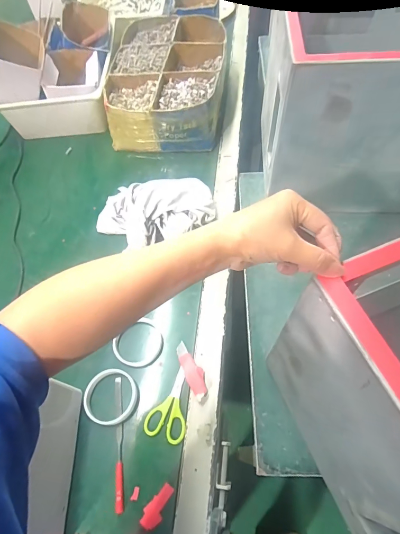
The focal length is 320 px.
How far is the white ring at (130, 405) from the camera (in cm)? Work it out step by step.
Edges: (110, 368), (110, 426)
Actual span ≈ 9.4 cm
Apparent span = 426 - 368 = 58 px
Distance from the camera = focal length · actual span / apparent span = 320 · 9.4 / 58 = 51.9 cm
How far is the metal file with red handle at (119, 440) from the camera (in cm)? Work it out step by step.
Edges: (119, 377), (119, 514)
Actual span ≈ 21.2 cm
Apparent span = 514 - 377 = 137 px
Distance from the camera = focal length · actual span / apparent span = 320 · 21.2 / 137 = 49.5 cm
